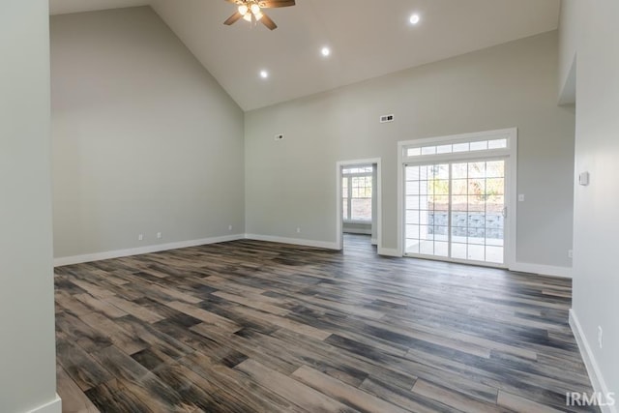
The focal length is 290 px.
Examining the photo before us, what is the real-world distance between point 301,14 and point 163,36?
140 inches

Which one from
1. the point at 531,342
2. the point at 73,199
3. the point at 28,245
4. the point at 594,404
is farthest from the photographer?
the point at 73,199

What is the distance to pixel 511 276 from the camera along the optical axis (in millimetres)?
4707

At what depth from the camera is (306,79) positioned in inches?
282

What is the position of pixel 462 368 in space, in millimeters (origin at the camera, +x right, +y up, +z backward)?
(1143, -1211, -2193)

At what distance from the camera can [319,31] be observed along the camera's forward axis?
591 cm

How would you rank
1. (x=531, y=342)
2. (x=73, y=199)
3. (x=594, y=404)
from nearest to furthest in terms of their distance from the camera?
(x=594, y=404) < (x=531, y=342) < (x=73, y=199)

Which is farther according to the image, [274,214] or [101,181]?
[274,214]

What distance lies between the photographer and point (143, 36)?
261 inches

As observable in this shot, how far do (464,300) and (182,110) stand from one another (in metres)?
7.24

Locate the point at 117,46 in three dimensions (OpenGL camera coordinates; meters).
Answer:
(-4.04, 3.36, -6.20)

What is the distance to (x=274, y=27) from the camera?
190 inches

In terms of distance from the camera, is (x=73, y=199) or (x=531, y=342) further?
(x=73, y=199)

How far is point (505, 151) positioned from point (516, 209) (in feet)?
3.32

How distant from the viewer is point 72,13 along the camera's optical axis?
556cm

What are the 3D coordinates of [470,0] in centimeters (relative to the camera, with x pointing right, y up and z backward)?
(250, 320, -457)

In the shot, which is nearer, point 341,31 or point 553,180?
point 553,180

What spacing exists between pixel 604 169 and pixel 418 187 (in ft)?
13.9

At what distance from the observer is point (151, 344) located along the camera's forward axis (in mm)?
2578

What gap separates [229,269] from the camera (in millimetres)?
5273

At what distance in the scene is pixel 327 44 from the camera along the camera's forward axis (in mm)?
6137

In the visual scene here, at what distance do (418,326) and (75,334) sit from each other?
329 cm

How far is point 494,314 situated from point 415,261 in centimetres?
256
